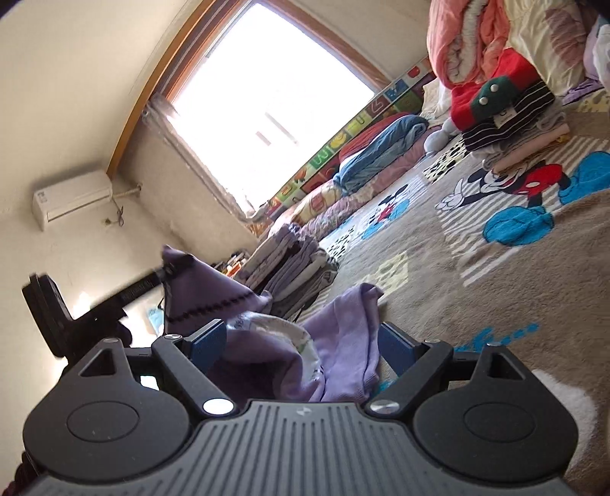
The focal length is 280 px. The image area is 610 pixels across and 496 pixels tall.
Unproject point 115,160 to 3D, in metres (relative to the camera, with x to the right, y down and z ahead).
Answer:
(-1.859, -0.961, 2.265)

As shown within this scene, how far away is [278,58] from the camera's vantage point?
1.723 meters

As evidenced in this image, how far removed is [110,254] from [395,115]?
239.2cm

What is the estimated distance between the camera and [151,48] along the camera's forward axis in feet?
5.089

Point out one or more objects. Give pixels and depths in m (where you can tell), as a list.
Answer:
- brown bed cover (514,268): 0.223 m
- purple sweatshirt (274,355)

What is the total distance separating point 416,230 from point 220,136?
2.005 metres

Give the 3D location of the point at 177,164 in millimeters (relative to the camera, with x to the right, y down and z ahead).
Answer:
(-1090, -814, 2236)

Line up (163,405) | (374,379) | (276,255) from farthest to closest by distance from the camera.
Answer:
(276,255) → (374,379) → (163,405)

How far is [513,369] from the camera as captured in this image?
0.064 m

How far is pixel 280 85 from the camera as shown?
1.814 meters

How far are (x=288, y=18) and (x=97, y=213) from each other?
2283mm

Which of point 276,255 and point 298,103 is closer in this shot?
point 276,255

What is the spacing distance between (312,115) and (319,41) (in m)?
0.575

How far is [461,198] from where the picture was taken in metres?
0.468

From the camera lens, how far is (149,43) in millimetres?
1483

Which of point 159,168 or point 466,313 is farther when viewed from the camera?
point 159,168

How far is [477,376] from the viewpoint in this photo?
0.061 meters

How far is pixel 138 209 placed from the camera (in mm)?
2490
